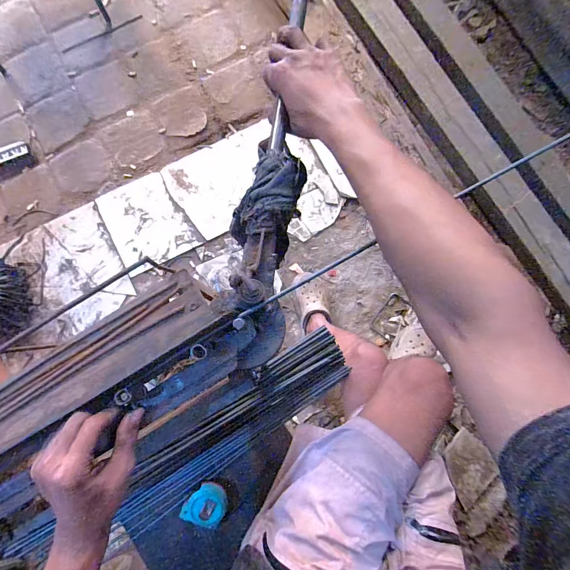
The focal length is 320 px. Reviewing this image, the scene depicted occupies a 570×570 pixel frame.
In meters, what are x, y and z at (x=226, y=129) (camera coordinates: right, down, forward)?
(-0.217, -0.564, 1.185)

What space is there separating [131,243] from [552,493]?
46.70 inches

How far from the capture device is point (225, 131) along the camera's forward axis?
3.890 ft

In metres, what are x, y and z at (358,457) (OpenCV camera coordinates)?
(0.099, 0.235, 0.430)

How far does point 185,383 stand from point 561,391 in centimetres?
29.8

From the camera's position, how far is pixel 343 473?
428 mm

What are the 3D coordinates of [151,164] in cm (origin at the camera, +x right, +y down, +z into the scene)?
(-48.5, -43.0, 115.4)

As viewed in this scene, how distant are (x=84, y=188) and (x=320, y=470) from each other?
1.186 m

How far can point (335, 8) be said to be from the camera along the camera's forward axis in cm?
118.4

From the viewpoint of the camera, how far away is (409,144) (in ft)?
3.690

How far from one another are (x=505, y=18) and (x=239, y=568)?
1759 millimetres

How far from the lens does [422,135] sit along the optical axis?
1.209m

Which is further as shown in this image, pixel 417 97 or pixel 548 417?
pixel 417 97

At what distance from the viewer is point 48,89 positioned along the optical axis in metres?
1.153

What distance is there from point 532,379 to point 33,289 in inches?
52.71

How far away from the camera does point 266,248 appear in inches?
13.86

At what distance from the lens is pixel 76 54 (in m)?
1.182

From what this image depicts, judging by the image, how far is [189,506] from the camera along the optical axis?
1.641 ft

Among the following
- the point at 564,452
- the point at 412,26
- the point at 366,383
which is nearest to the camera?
the point at 564,452

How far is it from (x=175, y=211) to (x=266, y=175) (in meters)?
0.874

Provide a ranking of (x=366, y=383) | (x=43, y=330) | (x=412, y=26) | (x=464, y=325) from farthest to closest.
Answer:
(x=412, y=26)
(x=43, y=330)
(x=366, y=383)
(x=464, y=325)

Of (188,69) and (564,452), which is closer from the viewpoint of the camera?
(564,452)

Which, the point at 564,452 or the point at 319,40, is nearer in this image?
the point at 564,452
